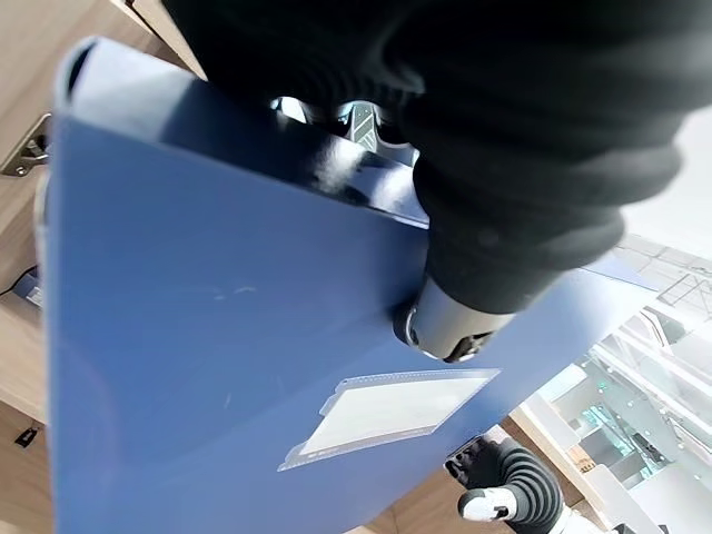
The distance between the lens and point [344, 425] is 17.7 centimetres.
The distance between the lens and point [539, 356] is 19.8 centimetres.
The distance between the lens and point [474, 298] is 8.1 centimetres.
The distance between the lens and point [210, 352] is 10.8 centimetres.
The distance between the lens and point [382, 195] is 9.7 centimetres.
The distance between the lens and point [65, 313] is 8.4 centimetres.
